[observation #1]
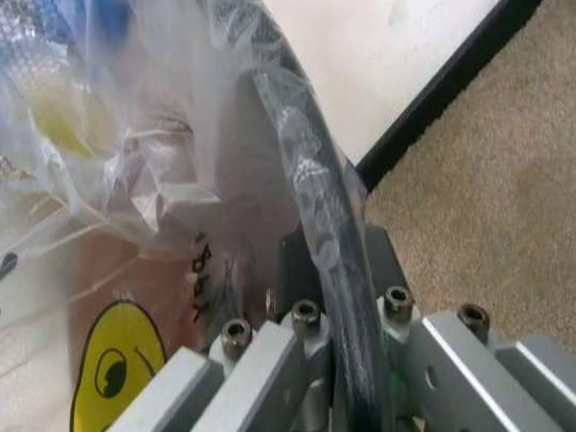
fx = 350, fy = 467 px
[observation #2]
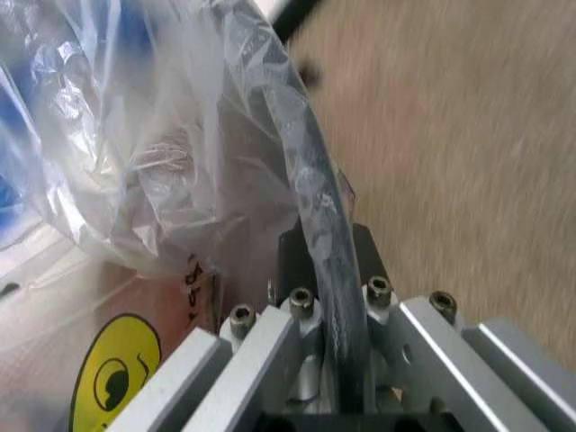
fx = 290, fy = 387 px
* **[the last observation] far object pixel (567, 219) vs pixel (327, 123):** pixel (327, 123)
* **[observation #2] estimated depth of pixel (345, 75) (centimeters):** 42.8
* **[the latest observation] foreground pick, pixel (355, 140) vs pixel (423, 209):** pixel (423, 209)
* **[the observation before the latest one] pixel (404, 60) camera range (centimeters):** 44.8
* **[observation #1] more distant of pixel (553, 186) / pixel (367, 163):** pixel (367, 163)
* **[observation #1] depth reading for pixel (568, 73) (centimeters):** 41.7
